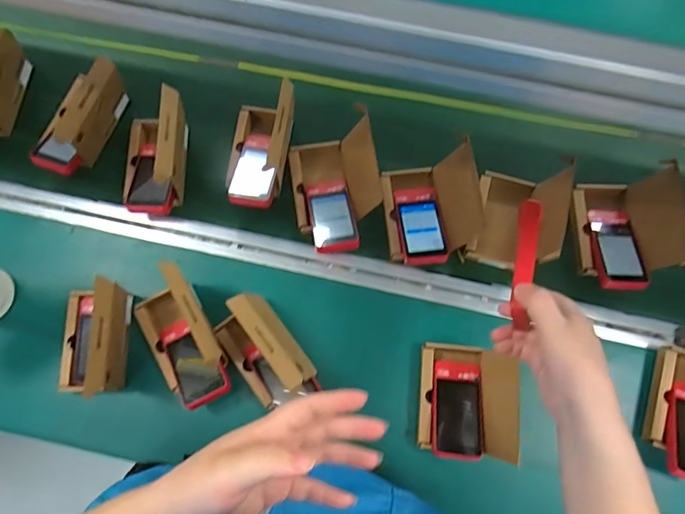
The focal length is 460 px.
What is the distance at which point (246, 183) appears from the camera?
71.6 centimetres

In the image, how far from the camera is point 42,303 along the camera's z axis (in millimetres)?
678

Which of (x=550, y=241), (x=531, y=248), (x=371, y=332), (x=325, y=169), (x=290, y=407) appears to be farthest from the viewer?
(x=325, y=169)

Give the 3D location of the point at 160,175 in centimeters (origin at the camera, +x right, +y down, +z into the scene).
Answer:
(-24.0, -10.8, 60.5)

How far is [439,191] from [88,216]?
542 millimetres

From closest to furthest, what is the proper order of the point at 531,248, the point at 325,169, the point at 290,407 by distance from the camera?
the point at 290,407, the point at 531,248, the point at 325,169

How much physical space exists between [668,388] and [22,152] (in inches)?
39.54

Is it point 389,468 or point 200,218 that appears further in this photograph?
point 200,218

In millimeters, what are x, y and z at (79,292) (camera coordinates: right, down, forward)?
(-373, 51, 652)

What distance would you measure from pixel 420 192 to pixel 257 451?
0.51m

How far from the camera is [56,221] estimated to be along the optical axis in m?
0.71

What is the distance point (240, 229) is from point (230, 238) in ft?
0.07

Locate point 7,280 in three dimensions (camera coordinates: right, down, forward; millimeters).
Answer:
(-494, 35, 678)

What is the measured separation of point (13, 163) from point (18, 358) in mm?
300

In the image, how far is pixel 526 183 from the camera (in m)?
0.72

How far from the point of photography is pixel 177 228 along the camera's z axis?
2.330 ft

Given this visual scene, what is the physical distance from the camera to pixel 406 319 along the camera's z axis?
67.2cm

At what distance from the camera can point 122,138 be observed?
2.472 feet

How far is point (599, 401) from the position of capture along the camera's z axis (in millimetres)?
350

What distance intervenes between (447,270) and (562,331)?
1.094 ft

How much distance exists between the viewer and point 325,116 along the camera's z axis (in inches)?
30.42

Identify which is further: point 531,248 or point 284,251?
point 284,251

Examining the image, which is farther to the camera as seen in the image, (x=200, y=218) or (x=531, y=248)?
(x=200, y=218)
